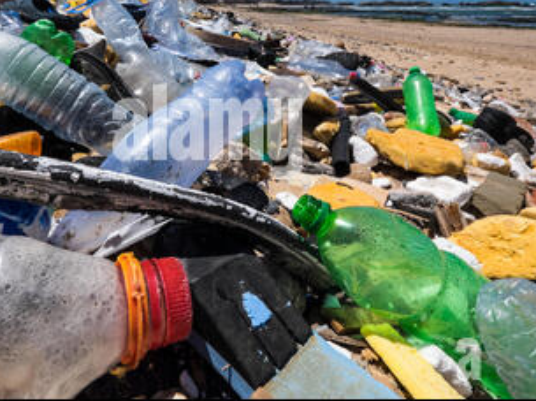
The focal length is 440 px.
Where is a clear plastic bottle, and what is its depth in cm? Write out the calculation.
Pixel: (169, 152)
Endpoints: (71, 248), (245, 78)
Size in pixels = √((245 - 71)² + (248 - 78)²) = 243 px
Real size ≈ 23.6 cm
Depth = focal length × real size / size in pixels = 440 × 23.6 / 243 = 42.7 cm
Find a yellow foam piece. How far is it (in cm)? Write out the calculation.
Pixel: (408, 364)
Endpoints: (364, 326), (463, 398)
Size in pixels = √((463 - 364)² + (398 - 326)²) = 122 px
Real size ≈ 8.2 cm
Depth = focal length × real size / size in pixels = 440 × 8.2 / 122 = 29.6 cm
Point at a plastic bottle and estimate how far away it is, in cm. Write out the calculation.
Pixel: (398, 275)
Endpoints: (301, 197), (507, 394)
Size in pixels = √((507 - 301)² + (394 - 197)²) = 285 px
Real size ≈ 22.8 cm
Depth = focal length × real size / size in pixels = 440 × 22.8 / 285 = 35.2 cm
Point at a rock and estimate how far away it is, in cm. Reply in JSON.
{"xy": [515, 248], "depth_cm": 41.5}
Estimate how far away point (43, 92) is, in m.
0.481
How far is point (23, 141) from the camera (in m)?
0.356
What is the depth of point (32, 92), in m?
0.477
